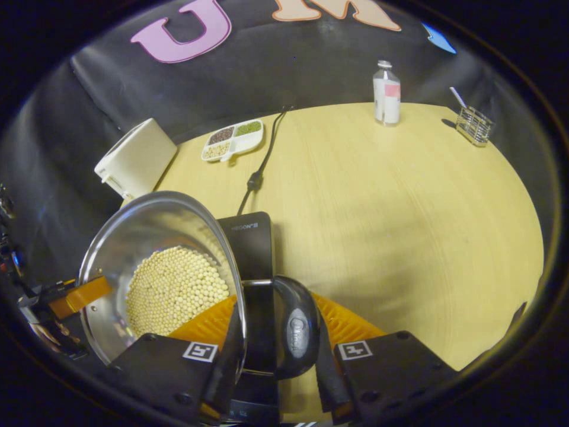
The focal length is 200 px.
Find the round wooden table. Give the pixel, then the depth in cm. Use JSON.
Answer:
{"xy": [398, 207], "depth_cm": 24.4}

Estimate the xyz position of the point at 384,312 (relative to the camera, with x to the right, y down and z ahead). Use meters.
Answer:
(0.117, 0.126, 0.169)

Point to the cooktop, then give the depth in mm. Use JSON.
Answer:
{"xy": [251, 240], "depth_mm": 210}

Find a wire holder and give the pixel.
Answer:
(474, 124)

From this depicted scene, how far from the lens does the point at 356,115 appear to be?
16.51 inches

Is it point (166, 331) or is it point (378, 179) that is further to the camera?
point (378, 179)

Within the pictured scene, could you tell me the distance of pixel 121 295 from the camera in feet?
0.575

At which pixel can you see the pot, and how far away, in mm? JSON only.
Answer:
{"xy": [154, 232], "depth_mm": 201}

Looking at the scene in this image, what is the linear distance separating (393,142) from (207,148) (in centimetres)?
43.1

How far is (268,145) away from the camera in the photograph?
0.398 m

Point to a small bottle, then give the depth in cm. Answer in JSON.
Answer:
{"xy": [386, 95], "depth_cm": 28.8}

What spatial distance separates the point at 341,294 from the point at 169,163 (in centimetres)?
55.0

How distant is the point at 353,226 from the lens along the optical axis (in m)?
0.245

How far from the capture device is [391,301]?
175 mm

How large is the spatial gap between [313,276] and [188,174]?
1.204 ft

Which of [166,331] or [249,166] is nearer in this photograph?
[166,331]

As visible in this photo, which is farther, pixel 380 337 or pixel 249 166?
pixel 249 166

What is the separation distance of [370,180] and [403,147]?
0.462ft

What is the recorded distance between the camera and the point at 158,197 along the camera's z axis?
177 mm

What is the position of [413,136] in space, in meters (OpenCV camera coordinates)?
(0.297, -0.200, 0.329)

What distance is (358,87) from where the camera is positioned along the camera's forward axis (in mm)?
417

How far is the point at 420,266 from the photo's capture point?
0.188 meters
